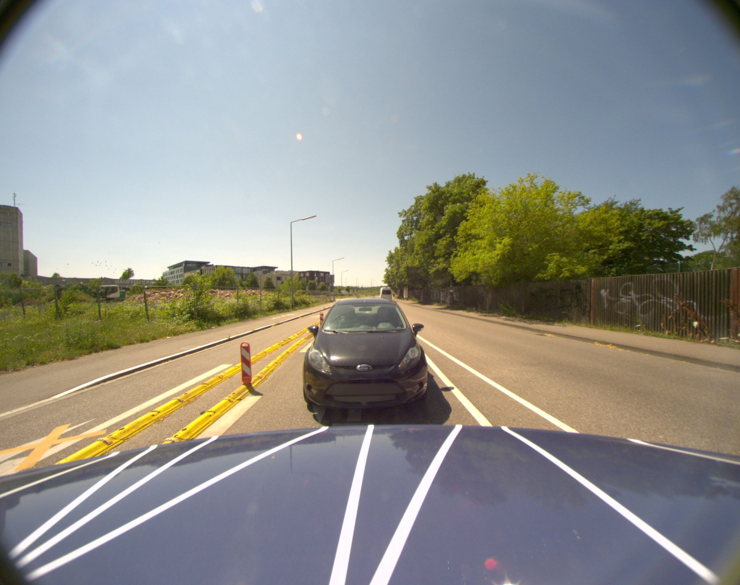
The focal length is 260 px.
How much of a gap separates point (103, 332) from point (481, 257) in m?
16.4

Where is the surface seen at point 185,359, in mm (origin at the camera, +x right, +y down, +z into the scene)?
(-4990, 1717, 6989)

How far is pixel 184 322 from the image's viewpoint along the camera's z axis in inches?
445

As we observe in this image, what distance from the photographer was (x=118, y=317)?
13385 millimetres

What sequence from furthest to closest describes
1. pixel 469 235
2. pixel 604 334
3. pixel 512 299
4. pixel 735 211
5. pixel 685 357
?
pixel 735 211 > pixel 469 235 > pixel 512 299 > pixel 604 334 > pixel 685 357

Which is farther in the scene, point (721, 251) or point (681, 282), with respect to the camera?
point (721, 251)

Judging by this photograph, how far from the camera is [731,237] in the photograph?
45.8 meters

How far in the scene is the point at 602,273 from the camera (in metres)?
41.9

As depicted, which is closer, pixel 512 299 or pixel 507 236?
pixel 507 236

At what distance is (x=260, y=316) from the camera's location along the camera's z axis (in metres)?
17.4

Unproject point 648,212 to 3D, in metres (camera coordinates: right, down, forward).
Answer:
(48.37, -14.46, 45.39)

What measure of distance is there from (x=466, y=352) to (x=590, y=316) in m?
7.55

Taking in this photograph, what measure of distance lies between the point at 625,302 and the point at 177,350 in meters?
15.5

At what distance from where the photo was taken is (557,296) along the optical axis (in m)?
12.8

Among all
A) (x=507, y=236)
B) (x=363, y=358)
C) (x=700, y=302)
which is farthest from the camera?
(x=507, y=236)

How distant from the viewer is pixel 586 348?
26.9ft

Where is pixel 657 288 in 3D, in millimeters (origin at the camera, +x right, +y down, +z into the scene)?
(9494, -238, 8620)

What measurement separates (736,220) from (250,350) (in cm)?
7674

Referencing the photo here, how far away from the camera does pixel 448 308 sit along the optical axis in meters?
25.1

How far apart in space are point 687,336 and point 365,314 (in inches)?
400

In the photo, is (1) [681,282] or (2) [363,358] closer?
(2) [363,358]

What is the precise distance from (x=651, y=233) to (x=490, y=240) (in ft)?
164

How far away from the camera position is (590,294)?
11.1 m
